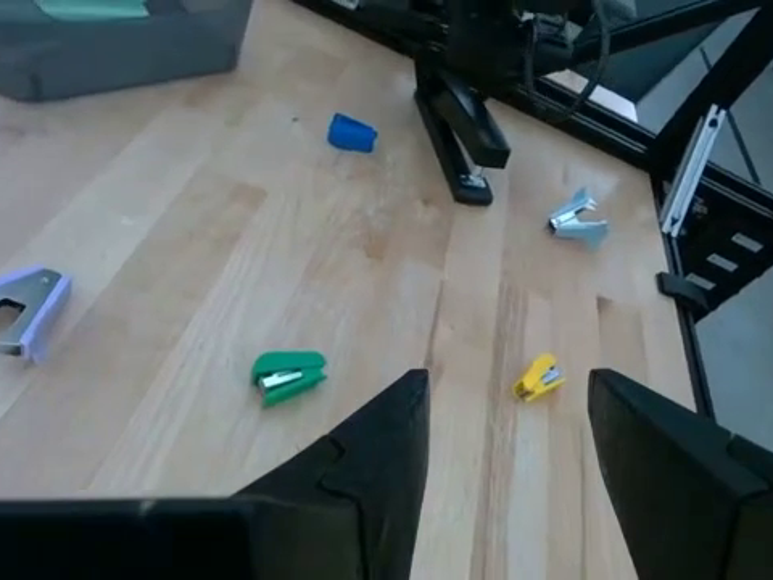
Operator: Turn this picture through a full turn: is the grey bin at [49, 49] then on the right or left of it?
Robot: left
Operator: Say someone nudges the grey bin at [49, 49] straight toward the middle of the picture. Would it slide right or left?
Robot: right
